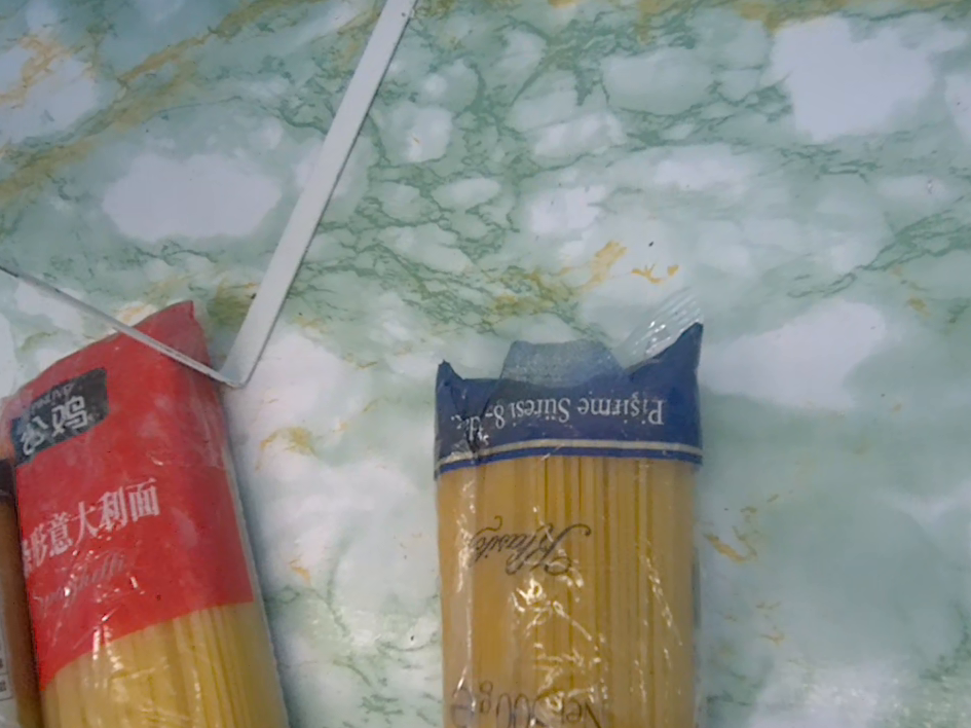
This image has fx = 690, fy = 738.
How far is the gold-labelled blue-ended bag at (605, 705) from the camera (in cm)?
16.5
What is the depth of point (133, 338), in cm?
22.5
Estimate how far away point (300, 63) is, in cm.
27.3
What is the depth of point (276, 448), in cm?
23.5
